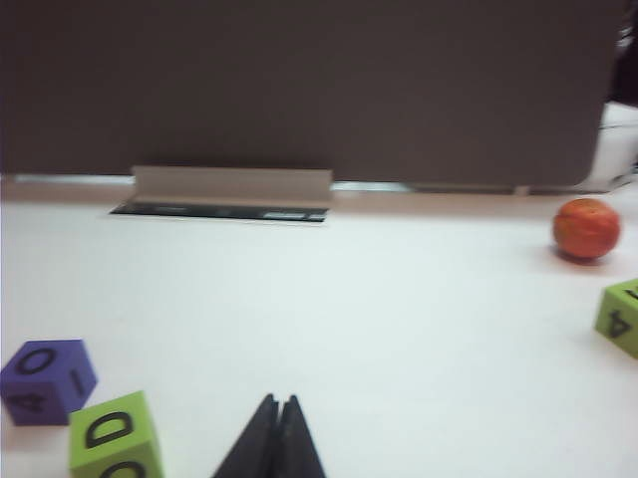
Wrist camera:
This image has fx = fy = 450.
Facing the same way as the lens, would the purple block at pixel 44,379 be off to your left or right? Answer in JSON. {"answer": "left"}
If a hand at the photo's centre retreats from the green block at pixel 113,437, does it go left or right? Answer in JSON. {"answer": "right"}
